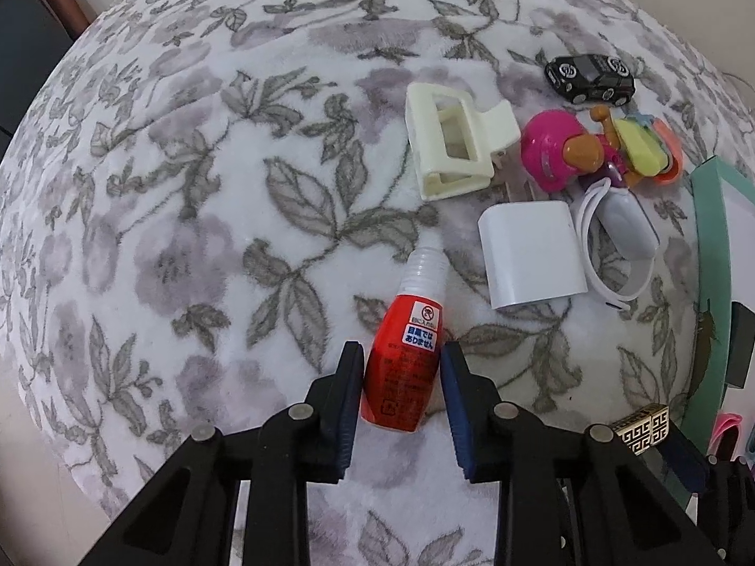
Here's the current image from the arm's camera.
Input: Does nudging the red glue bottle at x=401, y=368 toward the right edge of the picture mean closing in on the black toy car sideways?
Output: yes
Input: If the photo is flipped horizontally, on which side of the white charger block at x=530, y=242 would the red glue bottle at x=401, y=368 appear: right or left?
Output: right
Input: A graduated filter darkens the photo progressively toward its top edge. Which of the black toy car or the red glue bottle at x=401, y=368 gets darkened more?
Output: the black toy car
